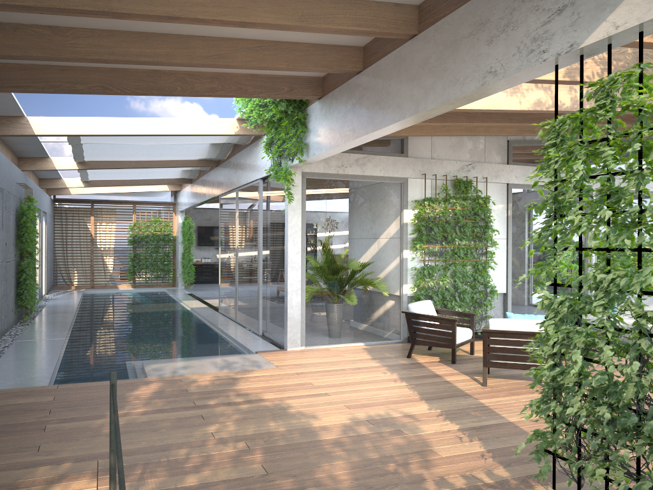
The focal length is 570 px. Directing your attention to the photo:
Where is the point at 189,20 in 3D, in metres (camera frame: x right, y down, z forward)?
(-1.05, -1.71, 4.30)

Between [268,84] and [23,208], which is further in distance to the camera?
[23,208]

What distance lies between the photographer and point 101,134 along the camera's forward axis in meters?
8.59

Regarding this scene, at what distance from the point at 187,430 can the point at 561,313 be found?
123 inches

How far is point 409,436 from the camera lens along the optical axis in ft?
15.2

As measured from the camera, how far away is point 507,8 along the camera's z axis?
3836 millimetres

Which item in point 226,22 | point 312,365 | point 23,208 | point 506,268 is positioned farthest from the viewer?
point 23,208

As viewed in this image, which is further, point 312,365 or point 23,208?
point 23,208

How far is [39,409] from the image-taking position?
5331 millimetres

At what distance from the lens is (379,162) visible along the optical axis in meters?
8.90

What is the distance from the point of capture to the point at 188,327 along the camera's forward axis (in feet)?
36.7

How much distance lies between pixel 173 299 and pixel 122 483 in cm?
1561

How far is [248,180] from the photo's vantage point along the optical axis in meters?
10.6

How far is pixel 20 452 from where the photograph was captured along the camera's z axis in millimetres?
4225

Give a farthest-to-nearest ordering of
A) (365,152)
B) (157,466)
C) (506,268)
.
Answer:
(506,268)
(365,152)
(157,466)

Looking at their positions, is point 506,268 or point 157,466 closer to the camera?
point 157,466

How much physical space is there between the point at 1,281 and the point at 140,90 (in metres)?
5.05

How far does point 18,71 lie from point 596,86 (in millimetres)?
5488

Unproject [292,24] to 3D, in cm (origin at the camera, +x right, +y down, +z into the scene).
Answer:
(-27, -177, 454)

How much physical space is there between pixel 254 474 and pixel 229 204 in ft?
28.9

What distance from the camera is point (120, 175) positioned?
15447 mm

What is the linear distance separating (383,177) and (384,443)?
5210 millimetres

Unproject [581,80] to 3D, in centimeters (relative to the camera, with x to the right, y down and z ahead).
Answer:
(152, -98, 337)
